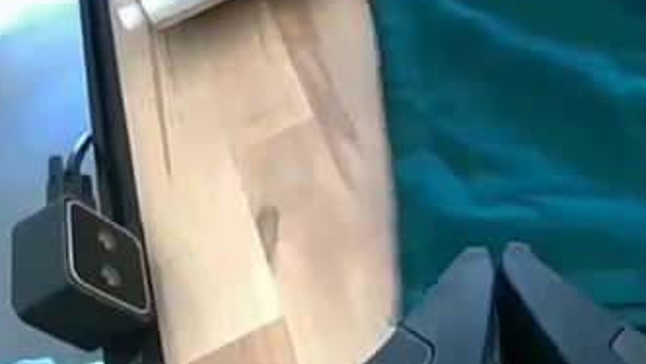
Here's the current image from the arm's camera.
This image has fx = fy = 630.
depth from camera for pixel (271, 4) Its depth is about 38.4 cm.
Need depth of pixel (24, 24) from the camera. Approximately 209.9 cm.
Judge whether pixel (109, 339) lies more than 50 cm away from the camera. no
Estimate the distance from the camera to pixel (20, 156). I'd estimate 174.4 cm.
